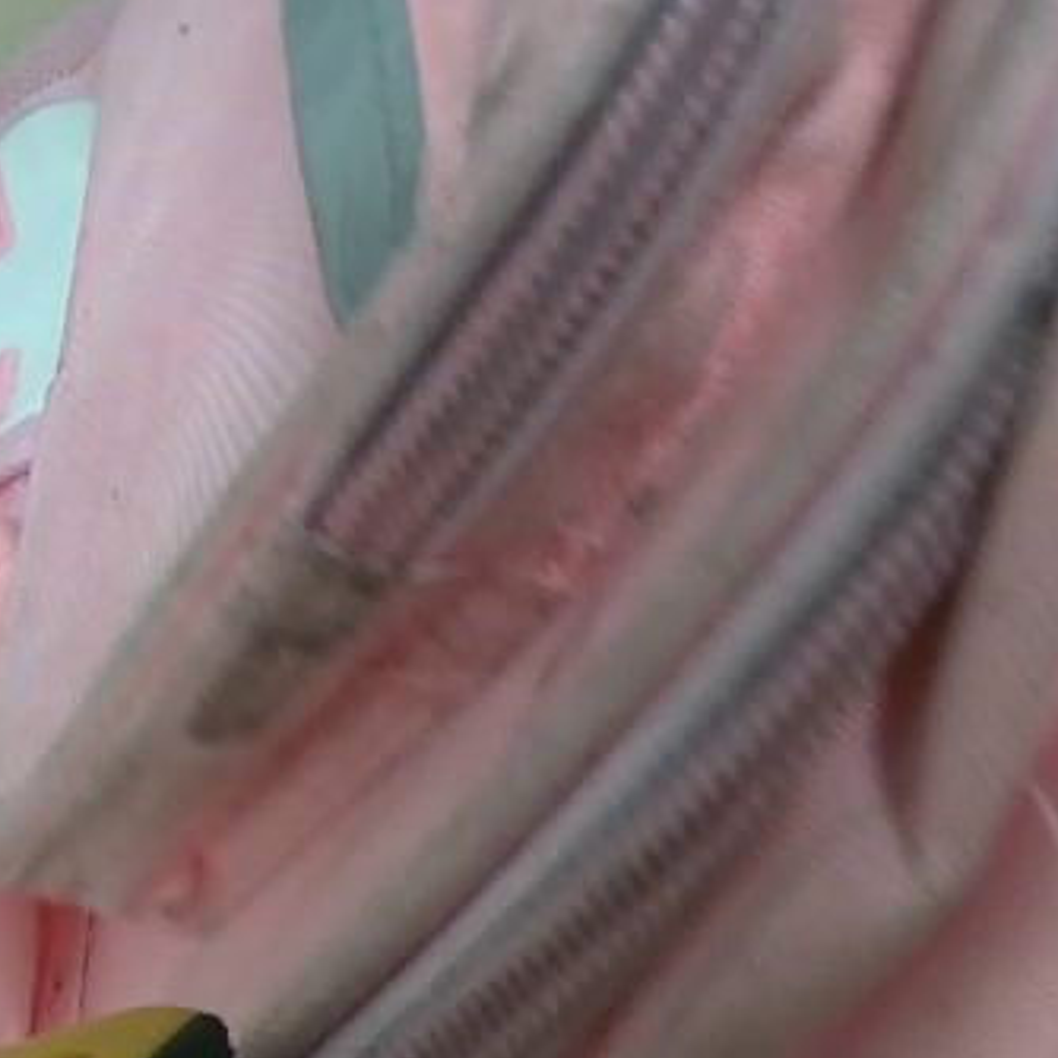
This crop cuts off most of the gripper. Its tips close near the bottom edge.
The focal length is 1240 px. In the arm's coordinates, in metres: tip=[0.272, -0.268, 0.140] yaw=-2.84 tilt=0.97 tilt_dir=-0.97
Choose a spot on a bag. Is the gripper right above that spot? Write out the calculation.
Bag: pixel (882, 426)
Where the gripper would land: (656, 1044)
Gap right in the image ≈ 0.026 m
Gap up in the image ≈ 0.035 m
Image right, in the arm's axes = (cos(yaw), sin(yaw)) = (cos(-2.84), sin(-2.84)) = (-0.955, -0.297)
Image up, in the arm's axes = (-sin(yaw), cos(yaw)) = (0.297, -0.955)
Move = gap right × image right + gap up × image up = 0.026 × (-0.955, -0.297) + 0.035 × (0.297, -0.955) = (-0.014, -0.041) m
Goal = tip + move = (0.272, -0.268) + (-0.014, -0.041) = (0.258, -0.309) m
Length of the move = √((-0.014)² + (-0.041)²) = 0.043 m
Lined up (within 0.02 m)? 0.043 ≥ 0.02, so no
